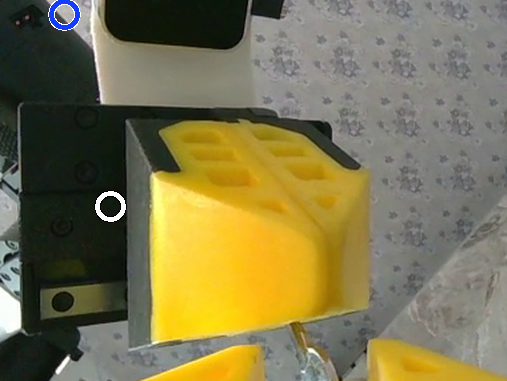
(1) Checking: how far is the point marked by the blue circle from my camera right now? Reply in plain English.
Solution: It's roughly 28.1 in from the lens.
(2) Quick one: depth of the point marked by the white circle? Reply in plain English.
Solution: Roughly 6.1 in from the viewpoint.
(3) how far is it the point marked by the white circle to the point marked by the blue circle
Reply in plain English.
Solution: 25.3 in
